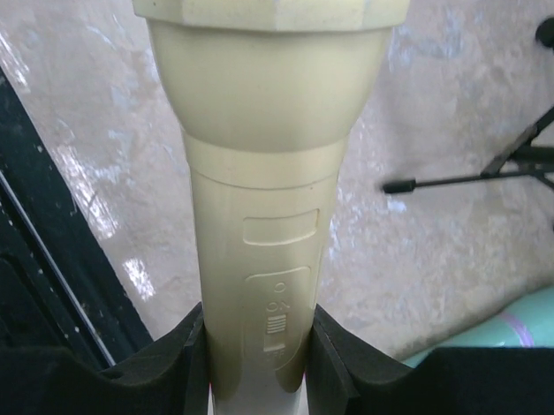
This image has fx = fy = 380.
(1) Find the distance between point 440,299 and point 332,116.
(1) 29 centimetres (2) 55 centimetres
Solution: (1)
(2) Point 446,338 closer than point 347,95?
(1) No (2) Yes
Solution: (1)
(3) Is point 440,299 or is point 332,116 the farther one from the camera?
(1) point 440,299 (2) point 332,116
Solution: (1)
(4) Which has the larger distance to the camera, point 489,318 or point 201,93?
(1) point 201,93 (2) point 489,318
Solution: (2)
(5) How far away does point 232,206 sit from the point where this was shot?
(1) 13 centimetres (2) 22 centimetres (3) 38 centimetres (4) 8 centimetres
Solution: (4)
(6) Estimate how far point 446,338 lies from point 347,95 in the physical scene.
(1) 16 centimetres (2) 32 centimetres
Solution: (2)
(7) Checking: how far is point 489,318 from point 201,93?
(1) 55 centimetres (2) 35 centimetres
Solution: (2)
